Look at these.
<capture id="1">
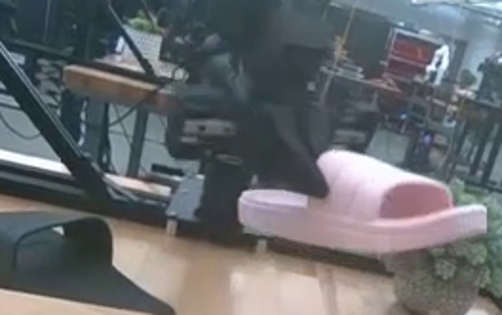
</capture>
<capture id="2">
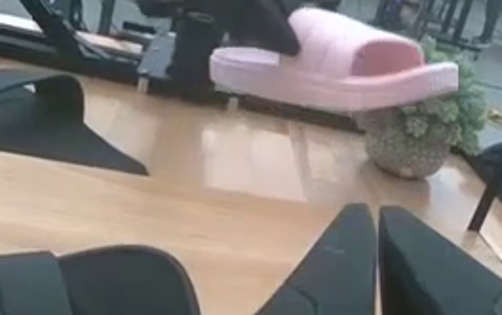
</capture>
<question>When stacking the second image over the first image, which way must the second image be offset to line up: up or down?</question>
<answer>Down</answer>
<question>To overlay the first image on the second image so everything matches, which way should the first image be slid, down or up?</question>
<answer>Up</answer>
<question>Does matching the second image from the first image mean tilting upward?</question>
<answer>No</answer>
